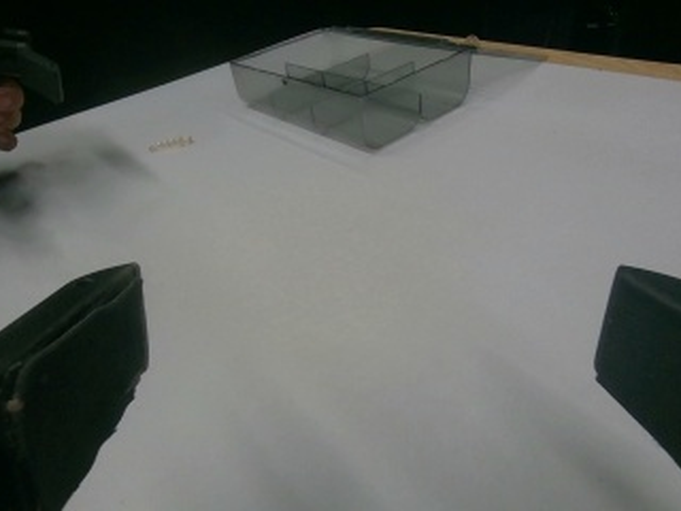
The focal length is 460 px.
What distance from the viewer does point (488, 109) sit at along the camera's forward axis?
1.226ft

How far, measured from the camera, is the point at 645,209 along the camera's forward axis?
0.257 m

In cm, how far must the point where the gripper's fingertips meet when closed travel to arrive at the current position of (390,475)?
8.5

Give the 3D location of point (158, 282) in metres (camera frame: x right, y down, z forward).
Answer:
(-0.104, 0.015, 0.259)

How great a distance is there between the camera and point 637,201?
26.3cm

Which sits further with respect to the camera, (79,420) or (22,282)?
(22,282)

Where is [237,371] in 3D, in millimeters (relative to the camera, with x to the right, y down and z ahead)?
(-46, 52, 204)

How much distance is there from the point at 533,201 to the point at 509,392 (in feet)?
0.445

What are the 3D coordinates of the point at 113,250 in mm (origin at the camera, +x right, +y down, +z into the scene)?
(-145, -3, 289)

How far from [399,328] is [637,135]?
0.233 m

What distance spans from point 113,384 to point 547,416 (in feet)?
0.508

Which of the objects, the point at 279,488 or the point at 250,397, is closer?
the point at 279,488

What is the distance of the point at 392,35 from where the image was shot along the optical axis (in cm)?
43.9

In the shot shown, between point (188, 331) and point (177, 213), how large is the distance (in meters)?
0.114

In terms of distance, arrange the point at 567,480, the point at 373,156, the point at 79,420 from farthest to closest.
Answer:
the point at 373,156, the point at 567,480, the point at 79,420

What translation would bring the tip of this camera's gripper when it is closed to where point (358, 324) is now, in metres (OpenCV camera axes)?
(0.004, 0.024, 0.105)

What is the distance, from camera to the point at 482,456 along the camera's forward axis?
163mm

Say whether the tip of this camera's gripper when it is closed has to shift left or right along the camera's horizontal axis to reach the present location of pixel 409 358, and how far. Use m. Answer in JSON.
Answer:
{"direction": "right", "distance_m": 0.025}

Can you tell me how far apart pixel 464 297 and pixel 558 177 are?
4.77 inches

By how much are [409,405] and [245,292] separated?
0.106 metres

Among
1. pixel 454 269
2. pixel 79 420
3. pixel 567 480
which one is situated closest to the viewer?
pixel 79 420

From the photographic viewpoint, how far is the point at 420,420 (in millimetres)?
176

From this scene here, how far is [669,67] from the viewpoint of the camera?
0.390 m

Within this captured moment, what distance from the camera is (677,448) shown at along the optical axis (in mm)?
76

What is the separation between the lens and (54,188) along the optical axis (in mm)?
364

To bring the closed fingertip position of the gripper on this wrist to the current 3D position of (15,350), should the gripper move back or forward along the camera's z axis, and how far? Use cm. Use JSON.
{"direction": "back", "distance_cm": 5.6}

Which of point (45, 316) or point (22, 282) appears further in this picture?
point (22, 282)
